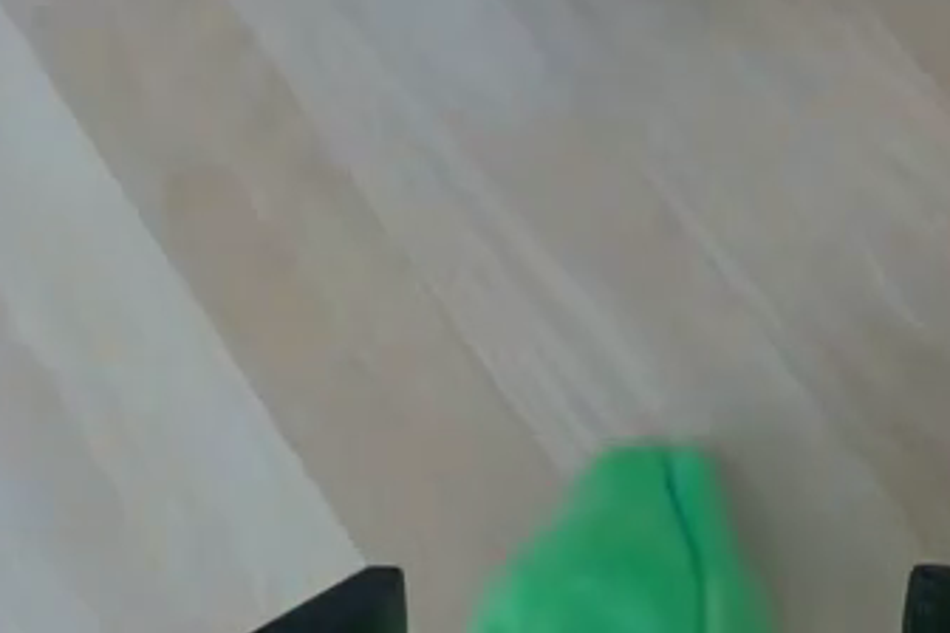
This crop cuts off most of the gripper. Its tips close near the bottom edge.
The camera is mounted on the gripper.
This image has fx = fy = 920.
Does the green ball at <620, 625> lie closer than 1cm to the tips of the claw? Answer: nope
